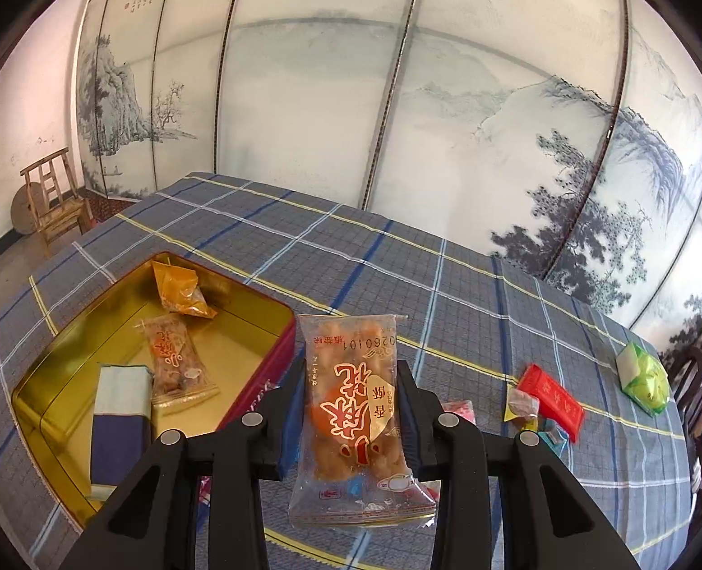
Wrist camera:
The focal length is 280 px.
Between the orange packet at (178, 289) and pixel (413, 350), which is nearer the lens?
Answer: The orange packet at (178, 289) is the nearer one.
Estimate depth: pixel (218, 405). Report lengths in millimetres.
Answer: The depth is 189 mm.
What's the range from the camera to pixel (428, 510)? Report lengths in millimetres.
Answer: 74 mm, roughly.
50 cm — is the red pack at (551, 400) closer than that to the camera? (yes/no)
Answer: yes
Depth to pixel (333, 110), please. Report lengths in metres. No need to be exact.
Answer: I'd estimate 0.56 m.
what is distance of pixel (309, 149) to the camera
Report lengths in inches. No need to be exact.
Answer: Somewhere near 25 in.
